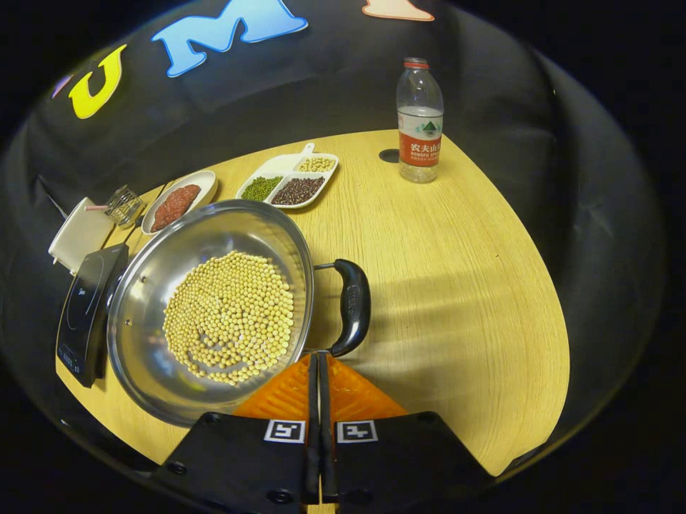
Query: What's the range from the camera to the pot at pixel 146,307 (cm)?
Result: 23.0
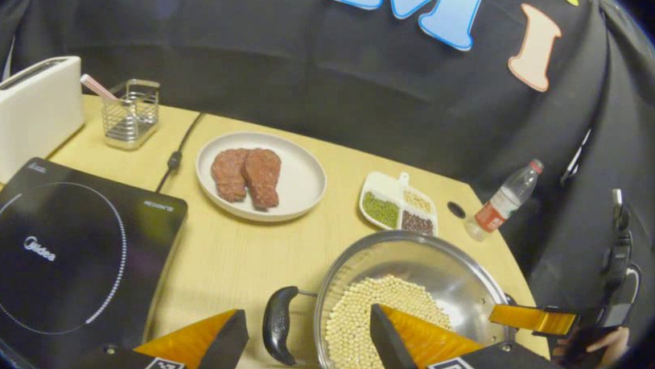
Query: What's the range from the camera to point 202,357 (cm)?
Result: 8.2
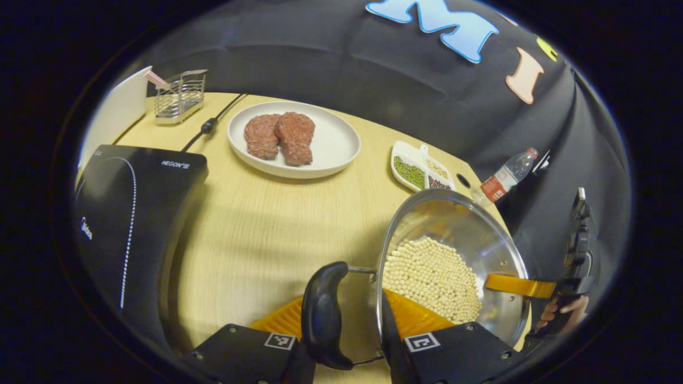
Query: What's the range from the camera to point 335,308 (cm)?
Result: 8.6
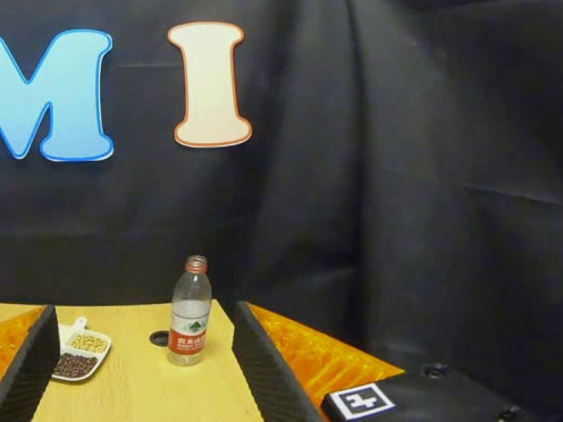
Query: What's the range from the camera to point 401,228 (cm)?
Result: 77.3
